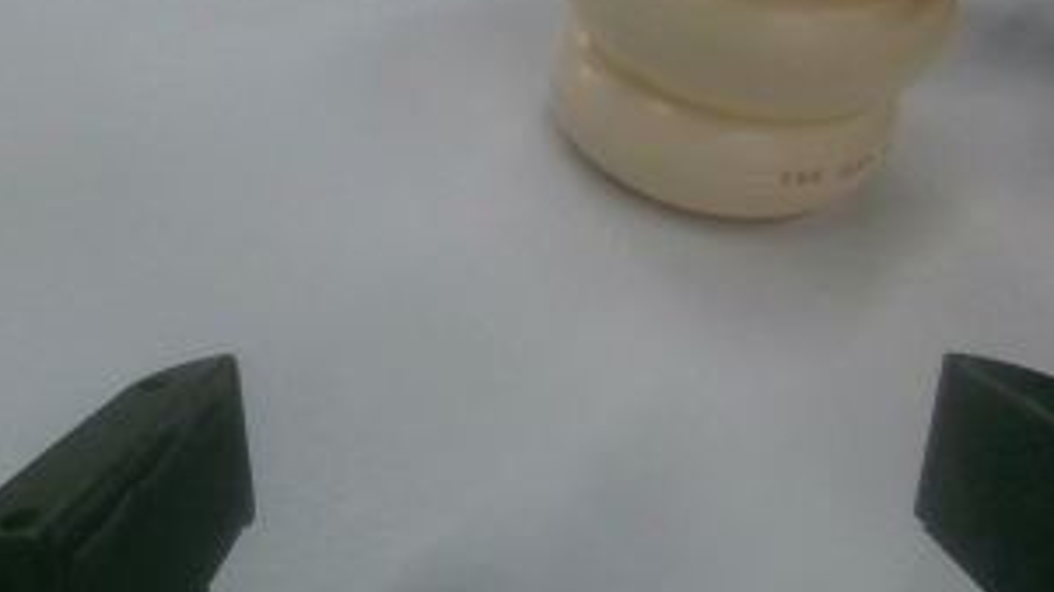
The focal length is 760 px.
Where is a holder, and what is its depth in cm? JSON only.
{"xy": [747, 78], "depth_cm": 17.8}
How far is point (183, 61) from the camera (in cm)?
24.4
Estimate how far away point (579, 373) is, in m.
0.176
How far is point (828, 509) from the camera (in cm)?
15.8
